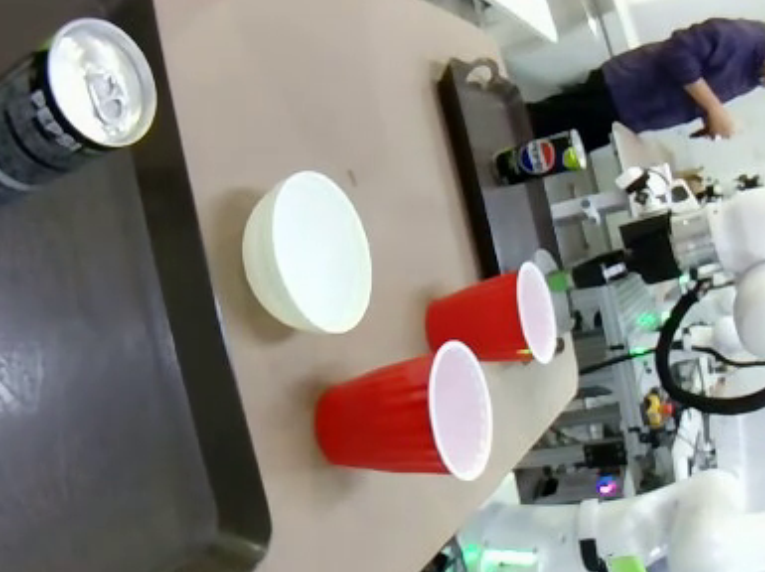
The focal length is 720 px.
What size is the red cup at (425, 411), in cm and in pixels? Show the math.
Real size ≈ 12.9 cm
Opposite edges: (316, 411), (491, 411)
Apparent size = 491 - 316 = 175 px
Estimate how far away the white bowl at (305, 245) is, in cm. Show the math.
Real size ≈ 10.8 cm
Opposite edges: (306, 171), (306, 330)
Apparent size = 330 - 171 = 159 px
Distance = focal length * real size / apparent size = 720 * 10.8 / 159 = 48.9 cm
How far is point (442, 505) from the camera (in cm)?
67.1
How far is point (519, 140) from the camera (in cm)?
106.7
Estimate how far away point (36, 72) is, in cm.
22.5
